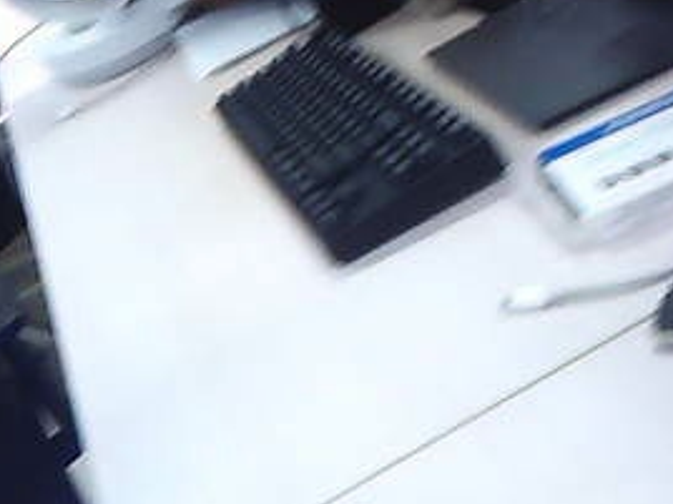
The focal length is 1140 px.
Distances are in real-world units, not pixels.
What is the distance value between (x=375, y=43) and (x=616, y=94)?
33.3 centimetres

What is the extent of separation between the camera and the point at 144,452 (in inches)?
26.35

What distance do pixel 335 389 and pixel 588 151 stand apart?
0.218 metres

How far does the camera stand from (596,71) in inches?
31.94

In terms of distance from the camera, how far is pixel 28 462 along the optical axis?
1347mm

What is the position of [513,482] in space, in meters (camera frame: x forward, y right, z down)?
(0.529, 0.081, 0.106)

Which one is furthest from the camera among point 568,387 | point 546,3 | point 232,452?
point 546,3

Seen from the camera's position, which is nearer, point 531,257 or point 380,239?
point 531,257

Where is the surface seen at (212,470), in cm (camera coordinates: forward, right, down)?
(62.8, -6.8, 12.0)

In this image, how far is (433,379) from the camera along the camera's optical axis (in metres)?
0.615

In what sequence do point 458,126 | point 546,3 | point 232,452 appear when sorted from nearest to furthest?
point 232,452 < point 458,126 < point 546,3

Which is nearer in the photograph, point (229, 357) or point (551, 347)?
point (551, 347)

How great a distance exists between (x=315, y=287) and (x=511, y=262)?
136mm

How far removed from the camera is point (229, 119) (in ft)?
3.220

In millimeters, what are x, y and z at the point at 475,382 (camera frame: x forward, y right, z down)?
(599, 73, 68)

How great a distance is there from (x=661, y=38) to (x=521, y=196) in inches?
6.95

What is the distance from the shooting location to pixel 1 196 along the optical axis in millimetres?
2205

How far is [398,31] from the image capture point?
1072 millimetres

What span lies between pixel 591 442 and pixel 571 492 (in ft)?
0.104

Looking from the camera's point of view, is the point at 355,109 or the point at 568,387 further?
the point at 355,109

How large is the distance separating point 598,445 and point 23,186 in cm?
77.8

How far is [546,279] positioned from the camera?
0.652 meters

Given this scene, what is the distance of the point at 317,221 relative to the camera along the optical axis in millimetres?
767
